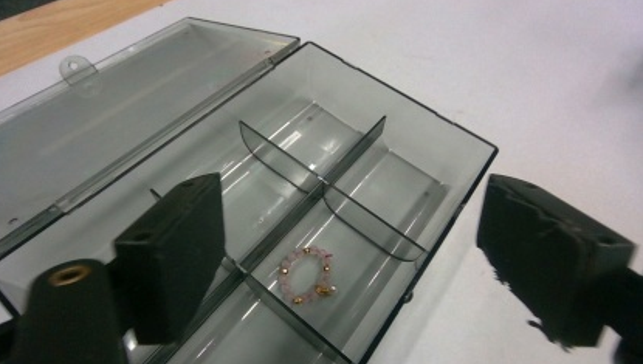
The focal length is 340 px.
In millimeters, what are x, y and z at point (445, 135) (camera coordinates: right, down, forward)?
(67, -25, 181)

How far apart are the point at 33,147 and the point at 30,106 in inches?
1.41

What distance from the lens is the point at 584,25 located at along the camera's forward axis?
0.314 meters

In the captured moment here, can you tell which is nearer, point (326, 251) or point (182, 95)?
point (326, 251)

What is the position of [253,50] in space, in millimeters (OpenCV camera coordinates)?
(-52, -101, 257)

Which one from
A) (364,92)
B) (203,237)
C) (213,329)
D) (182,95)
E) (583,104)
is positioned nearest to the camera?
(203,237)

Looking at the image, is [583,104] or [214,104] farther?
[583,104]

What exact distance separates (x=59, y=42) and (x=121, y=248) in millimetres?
281

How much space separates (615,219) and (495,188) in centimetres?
17.9

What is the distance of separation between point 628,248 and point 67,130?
0.259 meters

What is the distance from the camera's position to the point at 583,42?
0.300 metres

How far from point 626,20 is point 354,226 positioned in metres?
0.356

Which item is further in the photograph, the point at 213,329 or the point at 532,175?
the point at 532,175

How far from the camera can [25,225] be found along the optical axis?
128mm

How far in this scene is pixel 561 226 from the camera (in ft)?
0.220

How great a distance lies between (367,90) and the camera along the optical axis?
0.194m

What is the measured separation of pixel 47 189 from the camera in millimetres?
183

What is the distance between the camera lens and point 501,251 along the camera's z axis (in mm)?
86

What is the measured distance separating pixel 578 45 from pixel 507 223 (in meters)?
0.311

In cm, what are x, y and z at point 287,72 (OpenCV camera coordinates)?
(-2.1, -6.7, 20.4)

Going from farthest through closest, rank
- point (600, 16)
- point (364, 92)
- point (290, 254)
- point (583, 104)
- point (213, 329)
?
point (600, 16) > point (583, 104) > point (364, 92) > point (290, 254) > point (213, 329)

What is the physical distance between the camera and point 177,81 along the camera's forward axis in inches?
9.21

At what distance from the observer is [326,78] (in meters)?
0.208
